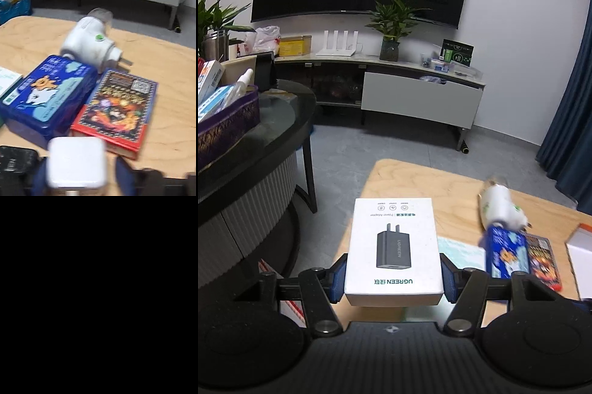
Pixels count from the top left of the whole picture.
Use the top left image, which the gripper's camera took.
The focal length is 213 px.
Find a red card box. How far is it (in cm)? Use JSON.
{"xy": [117, 110], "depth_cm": 17.5}
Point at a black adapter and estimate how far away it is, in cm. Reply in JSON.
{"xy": [13, 163], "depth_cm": 14.3}
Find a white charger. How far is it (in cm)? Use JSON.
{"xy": [77, 166], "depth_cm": 11.9}
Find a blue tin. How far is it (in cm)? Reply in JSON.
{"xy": [49, 98], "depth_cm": 16.8}
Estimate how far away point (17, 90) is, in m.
0.18
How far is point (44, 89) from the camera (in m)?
0.17
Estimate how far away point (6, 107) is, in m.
0.17
